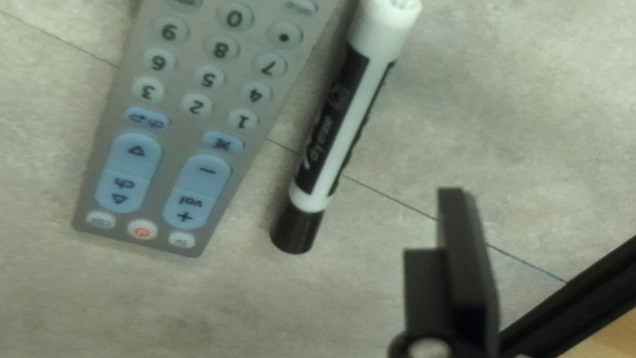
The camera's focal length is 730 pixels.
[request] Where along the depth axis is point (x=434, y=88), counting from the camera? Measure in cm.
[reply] 25.8cm, roughly.
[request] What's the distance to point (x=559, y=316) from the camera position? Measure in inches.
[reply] About 13.1in from the camera.
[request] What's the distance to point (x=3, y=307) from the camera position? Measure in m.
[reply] About 0.348m from the camera.
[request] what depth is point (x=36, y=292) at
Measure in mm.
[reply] Approximately 341mm.
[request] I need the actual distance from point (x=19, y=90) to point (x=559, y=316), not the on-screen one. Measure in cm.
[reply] Roughly 24.5cm in a straight line.
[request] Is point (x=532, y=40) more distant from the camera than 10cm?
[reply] Yes
